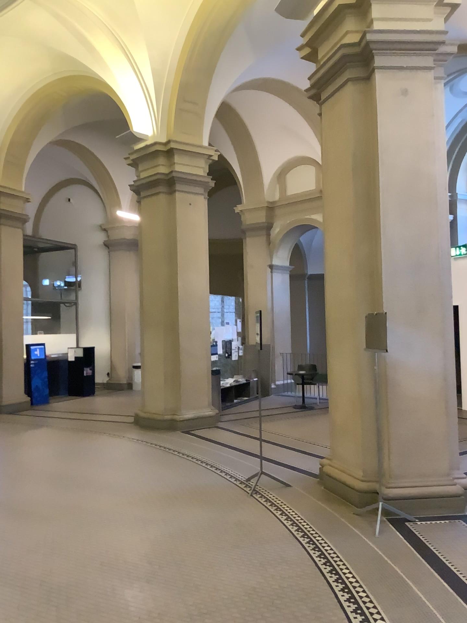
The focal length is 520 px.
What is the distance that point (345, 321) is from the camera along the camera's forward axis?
493cm

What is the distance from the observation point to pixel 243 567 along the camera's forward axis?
3.48m

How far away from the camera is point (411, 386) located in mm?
4590

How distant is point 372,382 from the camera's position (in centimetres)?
464

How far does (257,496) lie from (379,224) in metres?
2.76

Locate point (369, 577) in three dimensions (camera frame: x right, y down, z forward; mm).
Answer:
(879, 1743, 3320)

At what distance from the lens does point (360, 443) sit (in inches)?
189

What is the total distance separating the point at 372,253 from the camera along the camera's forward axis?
15.4ft

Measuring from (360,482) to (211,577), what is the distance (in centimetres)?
192

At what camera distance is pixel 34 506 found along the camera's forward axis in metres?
4.71

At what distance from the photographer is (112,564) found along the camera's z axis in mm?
3549

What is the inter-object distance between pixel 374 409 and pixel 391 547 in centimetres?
123

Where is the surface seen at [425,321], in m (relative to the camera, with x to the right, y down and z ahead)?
(1.72, 0.15, 4.62)

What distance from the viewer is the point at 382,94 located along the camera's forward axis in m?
4.70

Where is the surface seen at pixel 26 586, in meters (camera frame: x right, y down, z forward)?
(-1.31, 1.79, 3.29)

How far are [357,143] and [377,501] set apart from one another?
10.6 feet
